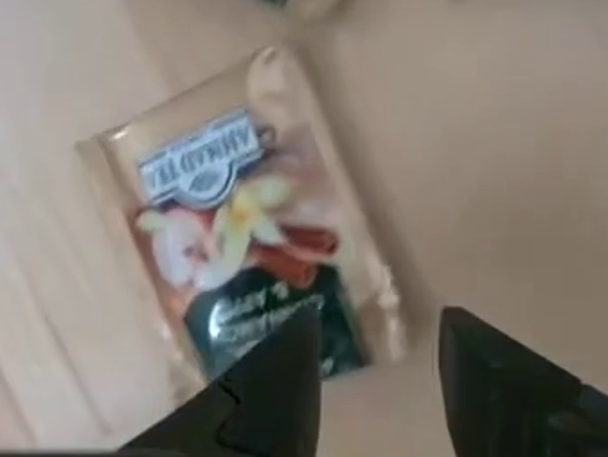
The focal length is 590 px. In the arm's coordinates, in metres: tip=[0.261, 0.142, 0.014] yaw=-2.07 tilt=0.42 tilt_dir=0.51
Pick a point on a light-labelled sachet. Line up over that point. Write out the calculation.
Light-labelled sachet: pixel (243, 245)
Spot straight below the gripper: (416, 312)
Gap right in the image ≈ -0.041 m
Gap up in the image ≈ 0.013 m
Image right, in the arm's axes = (cos(yaw), sin(yaw)) = (cos(-2.07), sin(-2.07)) = (-0.479, -0.878)
Image up, in the arm's axes = (-sin(yaw), cos(yaw)) = (0.878, -0.479)
Move = gap right × image right + gap up × image up = -0.041 × (-0.479, -0.878) + 0.013 × (0.878, -0.479) = (0.031, 0.030) m
Target = tip + move = (0.261, 0.142) + (0.031, 0.030) = (0.292, 0.172) m
Distance to move = √(0.031² + 0.030²) = 0.043 m
Already lined up (within 0.02 m)? 0.043 ≥ 0.02, so no
